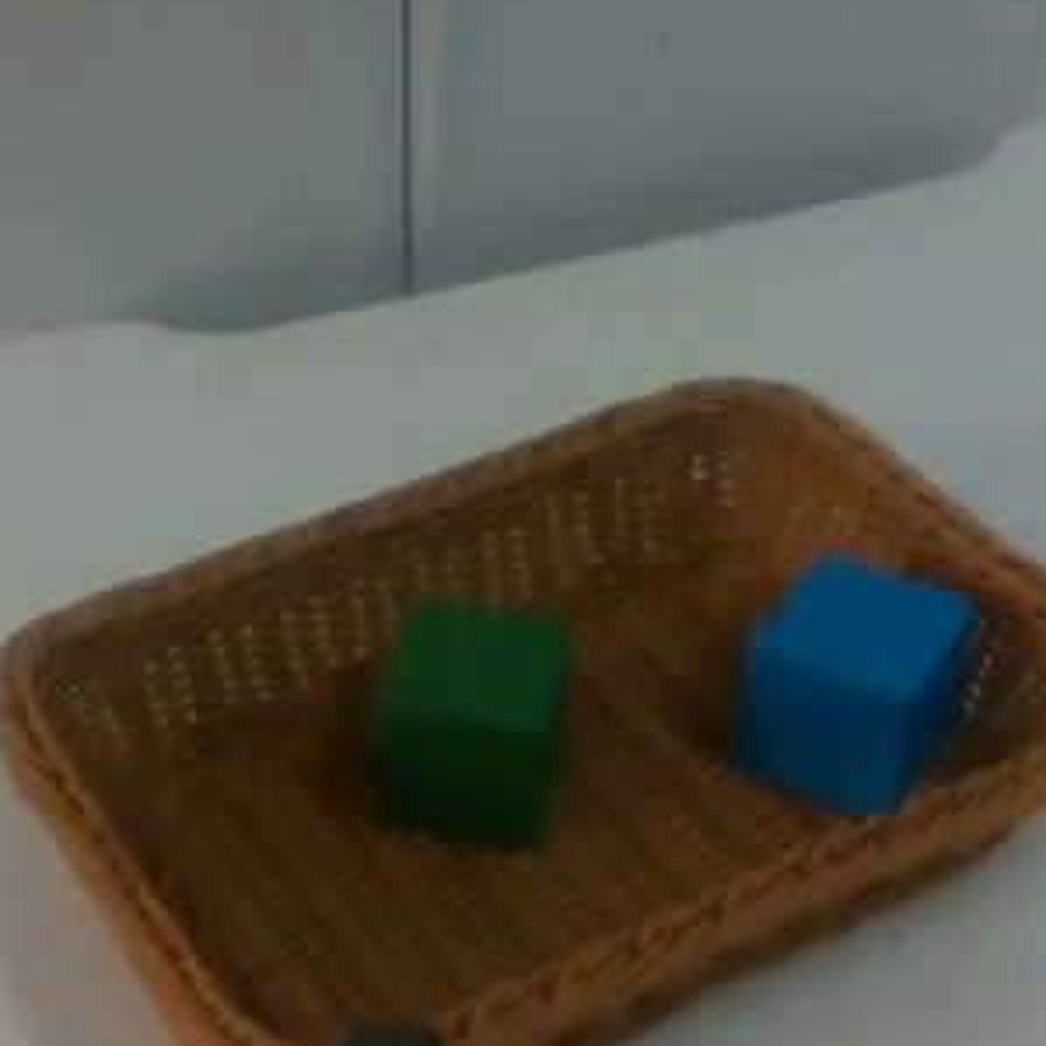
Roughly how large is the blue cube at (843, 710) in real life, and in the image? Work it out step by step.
Real size ≈ 6.8 cm
Edge pixels: (815, 796), (889, 574)
Size in the image = √((889 − 815)² + (796 − 574)²) = 234 px
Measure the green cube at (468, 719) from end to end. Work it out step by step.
Real size ≈ 6.6 cm
Edge pixels: (454, 837), (482, 607)
Size in the image = √((482 − 454)² + (837 − 607)²) = 232 px
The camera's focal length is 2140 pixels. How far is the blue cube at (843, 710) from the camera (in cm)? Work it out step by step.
Distance from the camera = focal length × real size / size in the image = 2140 × 6.8 / 234 = 62.2 cm
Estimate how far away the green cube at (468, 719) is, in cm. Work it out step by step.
Distance from the camera = focal length × real size / size in the image = 2140 × 6.6 / 232 = 60.9 cm
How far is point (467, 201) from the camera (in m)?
0.883
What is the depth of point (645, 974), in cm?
51.7
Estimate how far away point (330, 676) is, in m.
0.663
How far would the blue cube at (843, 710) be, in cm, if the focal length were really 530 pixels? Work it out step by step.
Distance from the camera = focal length × real size / size in the image = 530 × 6.8 / 234 = 15.4 cm
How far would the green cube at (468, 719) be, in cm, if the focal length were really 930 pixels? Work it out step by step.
Distance from the camera = focal length × real size / size in the image = 930 × 6.6 / 232 = 26.5 cm
